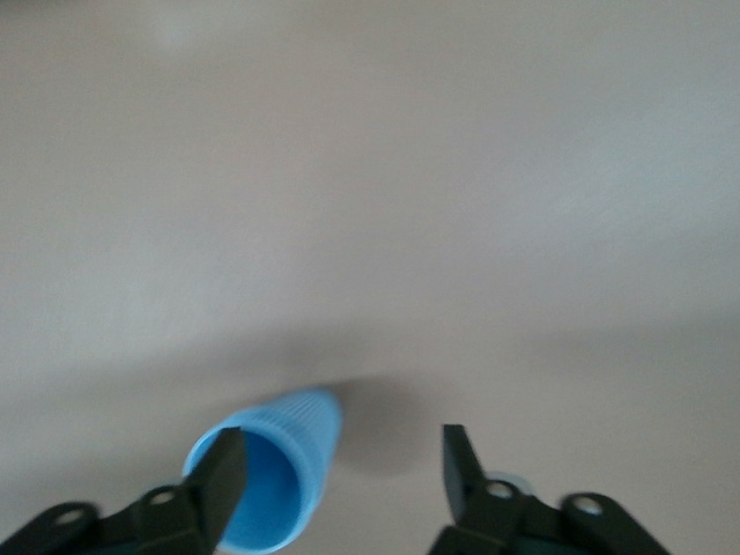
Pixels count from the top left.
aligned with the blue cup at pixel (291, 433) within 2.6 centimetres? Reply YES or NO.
NO
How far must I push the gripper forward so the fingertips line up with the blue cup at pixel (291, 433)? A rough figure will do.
Something like 3 inches.
